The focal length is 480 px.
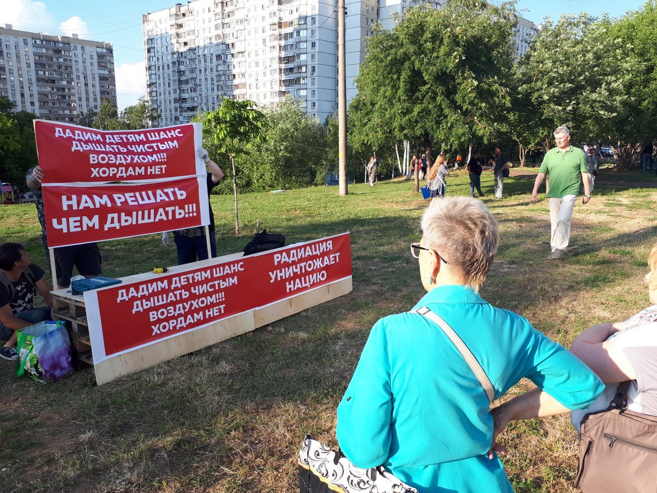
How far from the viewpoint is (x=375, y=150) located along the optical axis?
21.5 metres

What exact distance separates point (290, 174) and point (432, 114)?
86.7 ft

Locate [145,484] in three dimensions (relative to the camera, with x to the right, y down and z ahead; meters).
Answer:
(-1.15, 1.49, 2.97)

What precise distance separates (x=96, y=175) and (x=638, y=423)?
5.32m

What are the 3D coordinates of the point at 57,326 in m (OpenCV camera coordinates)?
(-2.53, 0.75, 4.42)

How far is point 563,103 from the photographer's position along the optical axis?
19.9 m

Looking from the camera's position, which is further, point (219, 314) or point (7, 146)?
point (7, 146)

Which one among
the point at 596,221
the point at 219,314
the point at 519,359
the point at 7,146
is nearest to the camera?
the point at 519,359

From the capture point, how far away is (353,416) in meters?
1.36

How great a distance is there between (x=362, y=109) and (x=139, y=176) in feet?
66.3

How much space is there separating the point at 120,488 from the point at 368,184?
2695cm

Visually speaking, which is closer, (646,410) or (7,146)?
(646,410)

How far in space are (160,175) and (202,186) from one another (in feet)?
1.76

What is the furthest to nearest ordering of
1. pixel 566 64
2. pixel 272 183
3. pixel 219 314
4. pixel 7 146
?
1. pixel 272 183
2. pixel 7 146
3. pixel 566 64
4. pixel 219 314

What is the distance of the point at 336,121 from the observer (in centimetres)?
5072

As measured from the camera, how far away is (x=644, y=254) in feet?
27.8

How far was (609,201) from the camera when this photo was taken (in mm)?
16375

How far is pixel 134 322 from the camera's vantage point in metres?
4.45

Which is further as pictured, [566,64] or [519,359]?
[566,64]

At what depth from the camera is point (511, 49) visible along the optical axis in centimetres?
2312

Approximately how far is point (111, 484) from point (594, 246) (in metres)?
9.26

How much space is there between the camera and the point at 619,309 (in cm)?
582

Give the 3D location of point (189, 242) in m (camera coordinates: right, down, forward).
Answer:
(-1.84, -0.05, 6.28)
